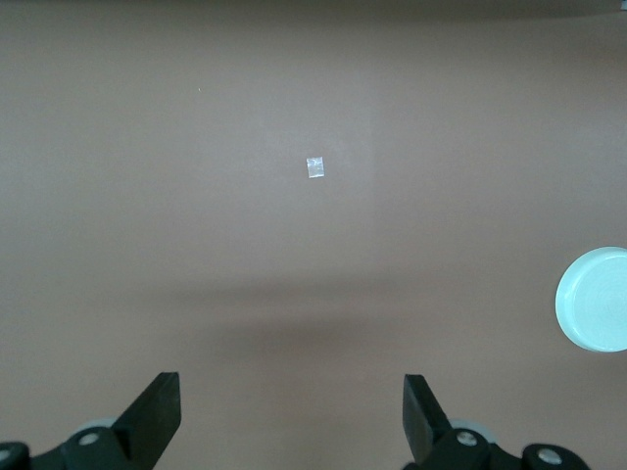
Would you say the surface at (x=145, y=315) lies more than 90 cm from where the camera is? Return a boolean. False
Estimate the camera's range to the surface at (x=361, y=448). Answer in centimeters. 63.5 cm.
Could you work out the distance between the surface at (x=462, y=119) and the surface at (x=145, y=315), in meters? 0.589 m.
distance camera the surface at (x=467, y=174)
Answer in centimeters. 60.5 cm.
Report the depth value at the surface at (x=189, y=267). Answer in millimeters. 594 mm.
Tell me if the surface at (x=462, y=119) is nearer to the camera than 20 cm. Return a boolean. False
